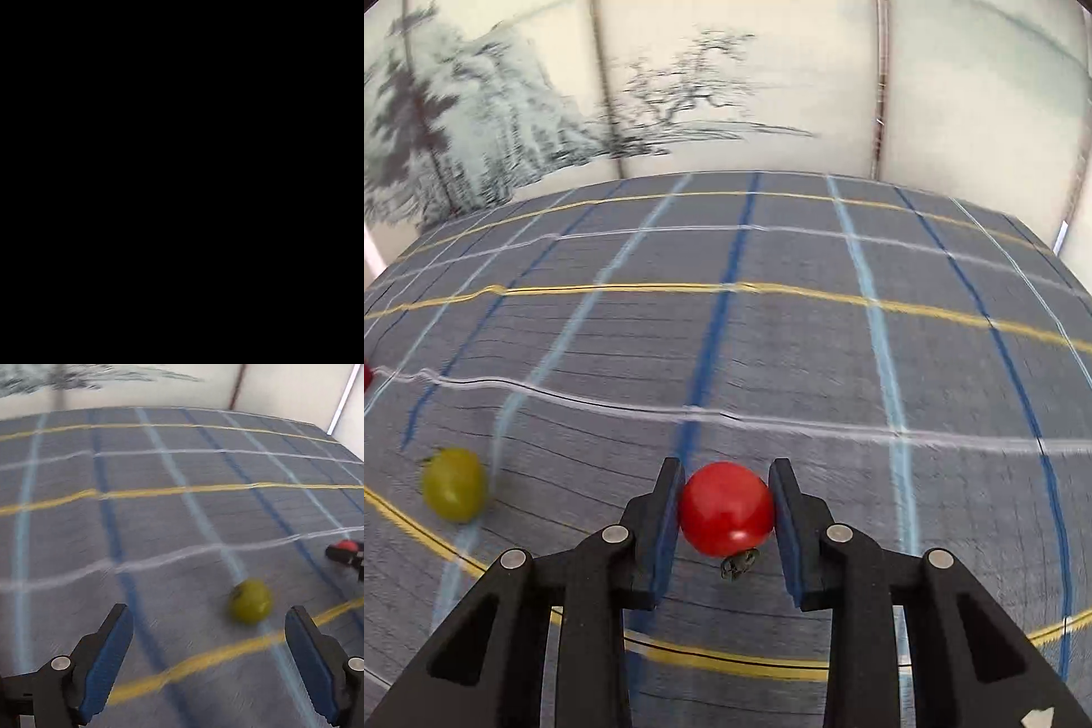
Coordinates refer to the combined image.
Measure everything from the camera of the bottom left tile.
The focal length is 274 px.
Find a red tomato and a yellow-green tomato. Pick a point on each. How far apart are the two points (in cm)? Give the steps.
Red tomato: at (346, 545), depth ≈ 28.5 cm
Yellow-green tomato: at (250, 601), depth ≈ 21.4 cm
Offset across the image ≈ 13.1 cm
Depth offset = 28.5 - 21.4 = 7.1 cm
Straight-line distance = √(offset across the image² + depth offset²) = √(13.1² + 7.1²) = 14.9 cm
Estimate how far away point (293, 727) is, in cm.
16.6
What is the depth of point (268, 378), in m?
0.718
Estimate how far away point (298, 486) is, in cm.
42.7
